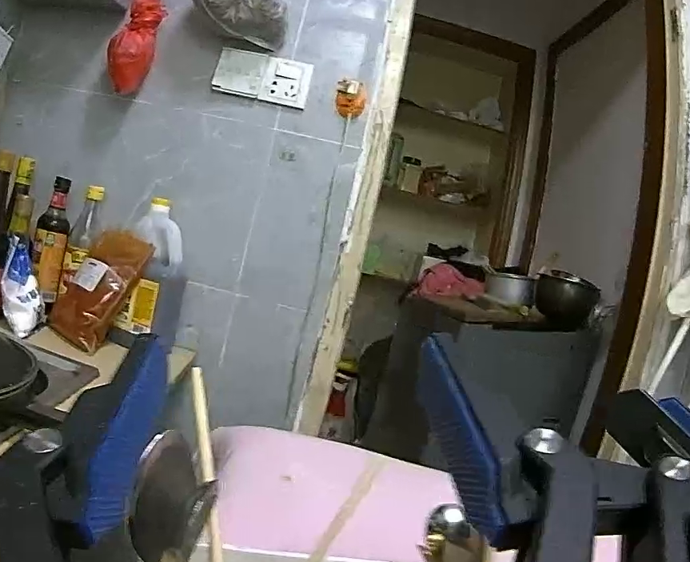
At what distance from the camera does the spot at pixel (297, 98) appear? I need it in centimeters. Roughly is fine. 81 centimeters
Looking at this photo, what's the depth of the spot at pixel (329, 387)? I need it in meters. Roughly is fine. 0.88 meters
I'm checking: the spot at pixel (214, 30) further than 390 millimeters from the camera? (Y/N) Y
